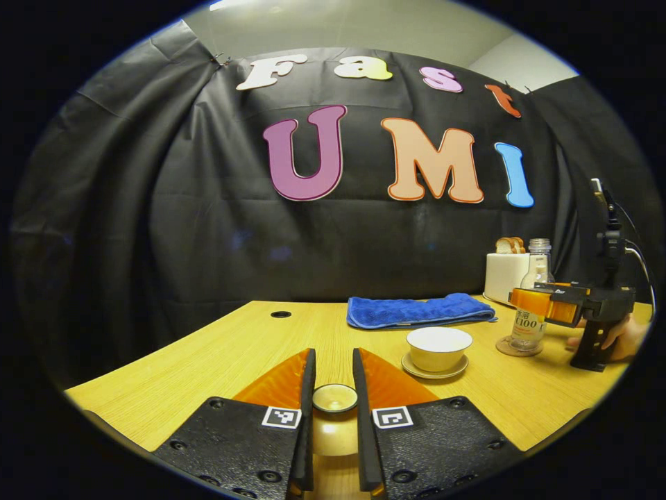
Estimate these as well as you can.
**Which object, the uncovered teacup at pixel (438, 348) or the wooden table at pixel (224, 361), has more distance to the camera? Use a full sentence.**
Between the uncovered teacup at pixel (438, 348) and the wooden table at pixel (224, 361), the one lying at greater depth is the wooden table.

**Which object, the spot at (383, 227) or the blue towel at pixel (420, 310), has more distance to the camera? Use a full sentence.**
Between the spot at (383, 227) and the blue towel at pixel (420, 310), the one lying at greater depth is the spot at (383, 227).

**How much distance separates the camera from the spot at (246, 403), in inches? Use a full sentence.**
The depth of the spot at (246, 403) is 3 in.

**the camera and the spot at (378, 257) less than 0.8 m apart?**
Yes.

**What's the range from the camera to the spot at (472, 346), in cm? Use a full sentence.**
From where the picture was taken, the spot at (472, 346) is about 28 cm away.

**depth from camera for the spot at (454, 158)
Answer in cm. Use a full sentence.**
Relative to the camera, the spot at (454, 158) sits at a depth of 58 cm.

